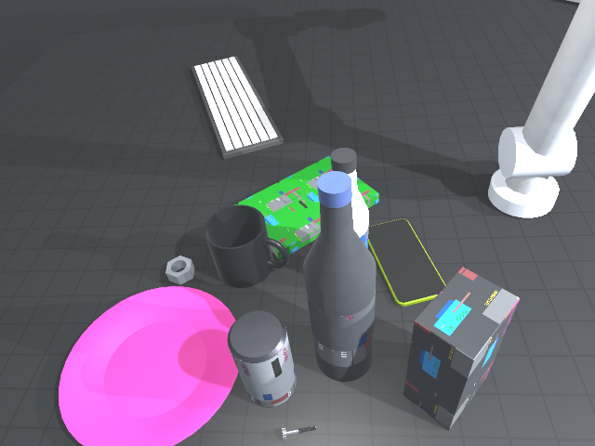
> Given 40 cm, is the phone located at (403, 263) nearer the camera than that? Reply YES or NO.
NO.
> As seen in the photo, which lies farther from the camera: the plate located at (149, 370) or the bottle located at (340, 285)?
The plate.
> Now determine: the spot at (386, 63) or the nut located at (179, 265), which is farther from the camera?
The spot at (386, 63).
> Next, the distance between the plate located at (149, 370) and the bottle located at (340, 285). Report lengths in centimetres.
~32.7 cm.
